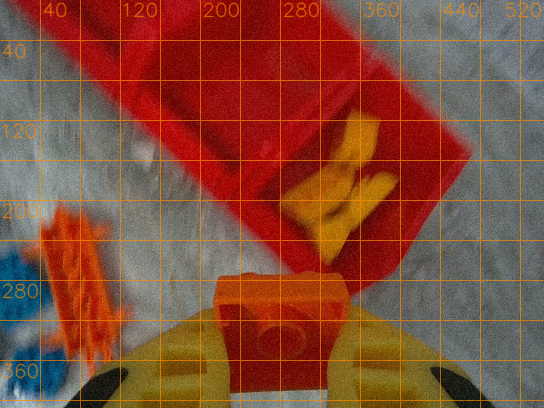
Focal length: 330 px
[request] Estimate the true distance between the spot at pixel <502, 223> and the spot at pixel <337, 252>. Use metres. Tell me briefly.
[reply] It's about 0.230 meters.
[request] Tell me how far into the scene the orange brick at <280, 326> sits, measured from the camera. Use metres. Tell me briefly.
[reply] About 0.081 meters from the camera.
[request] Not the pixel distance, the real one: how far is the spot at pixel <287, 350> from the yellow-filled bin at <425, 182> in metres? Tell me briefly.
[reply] About 0.249 meters.
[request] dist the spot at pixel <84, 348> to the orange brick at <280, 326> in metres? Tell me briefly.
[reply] Approximately 0.214 meters.
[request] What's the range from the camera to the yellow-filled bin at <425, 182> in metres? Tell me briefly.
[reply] Looks like 0.288 meters.
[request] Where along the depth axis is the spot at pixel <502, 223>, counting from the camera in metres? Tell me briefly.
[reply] Roughly 0.375 meters from the viewpoint.
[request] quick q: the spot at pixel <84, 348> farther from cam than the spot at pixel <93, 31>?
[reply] No.
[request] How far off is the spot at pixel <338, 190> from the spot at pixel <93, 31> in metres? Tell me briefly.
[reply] About 0.263 meters apart.
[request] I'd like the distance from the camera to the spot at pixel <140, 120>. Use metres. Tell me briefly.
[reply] That's 0.263 meters.
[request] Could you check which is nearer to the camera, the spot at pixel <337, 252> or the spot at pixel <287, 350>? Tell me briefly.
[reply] Closer: the spot at pixel <287, 350>
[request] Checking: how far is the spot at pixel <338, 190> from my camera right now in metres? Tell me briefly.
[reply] Close to 0.291 meters.
